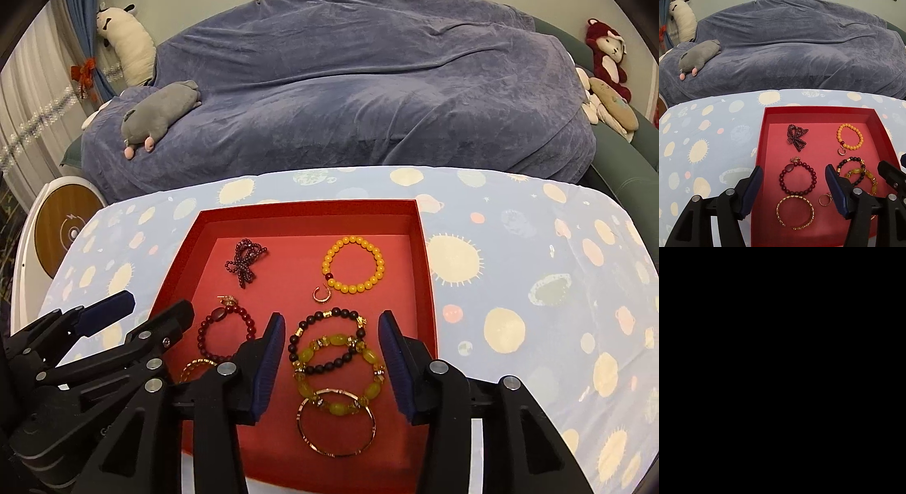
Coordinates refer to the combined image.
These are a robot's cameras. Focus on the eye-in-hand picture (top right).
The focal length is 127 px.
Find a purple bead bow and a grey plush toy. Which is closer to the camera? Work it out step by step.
Purple bead bow: pixel (797, 136), depth ≈ 24.9 cm
Grey plush toy: pixel (698, 55), depth ≈ 58.8 cm
Comparison: 24.9 < 58.8
Answer: purple bead bow
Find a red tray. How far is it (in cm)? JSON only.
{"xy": [760, 144], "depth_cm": 19.8}
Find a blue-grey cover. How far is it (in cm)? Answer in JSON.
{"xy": [793, 51], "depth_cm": 69.3}
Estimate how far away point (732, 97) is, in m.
0.347
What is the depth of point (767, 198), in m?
0.184
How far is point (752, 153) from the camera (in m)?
0.236
